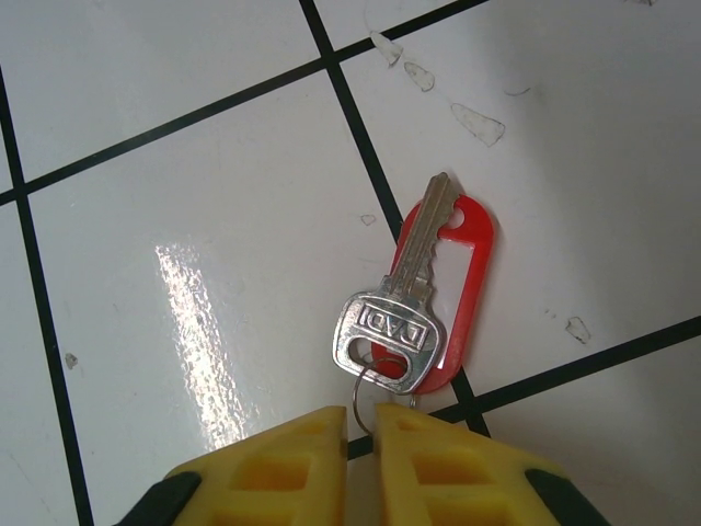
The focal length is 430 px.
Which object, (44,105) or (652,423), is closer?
(652,423)

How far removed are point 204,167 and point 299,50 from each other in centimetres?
4.3

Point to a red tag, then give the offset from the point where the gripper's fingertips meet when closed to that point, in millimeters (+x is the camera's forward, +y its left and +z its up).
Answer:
(474, 258), offset (13, -28, 37)

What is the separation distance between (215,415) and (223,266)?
3.8 centimetres

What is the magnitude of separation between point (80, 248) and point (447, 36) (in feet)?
0.39

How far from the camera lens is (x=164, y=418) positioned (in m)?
0.11

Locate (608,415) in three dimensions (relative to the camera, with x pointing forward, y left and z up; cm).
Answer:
(9.7, -5.8, -3.3)

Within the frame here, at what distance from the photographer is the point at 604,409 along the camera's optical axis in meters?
0.10

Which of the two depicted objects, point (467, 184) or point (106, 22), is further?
point (106, 22)

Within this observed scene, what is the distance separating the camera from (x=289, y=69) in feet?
0.40

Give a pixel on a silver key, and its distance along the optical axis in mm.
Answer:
(409,288), 105 mm

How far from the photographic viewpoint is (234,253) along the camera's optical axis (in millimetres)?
116

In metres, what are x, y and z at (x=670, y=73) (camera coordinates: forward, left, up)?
(0.108, -0.081, 0.049)

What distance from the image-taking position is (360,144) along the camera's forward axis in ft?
0.38

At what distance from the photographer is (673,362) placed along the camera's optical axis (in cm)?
9.7

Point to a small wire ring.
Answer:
[355,392]

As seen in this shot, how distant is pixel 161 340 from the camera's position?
4.51 inches

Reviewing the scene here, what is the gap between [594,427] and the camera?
97 mm

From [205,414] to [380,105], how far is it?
9.3 centimetres

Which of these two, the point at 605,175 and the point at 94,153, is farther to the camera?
the point at 94,153
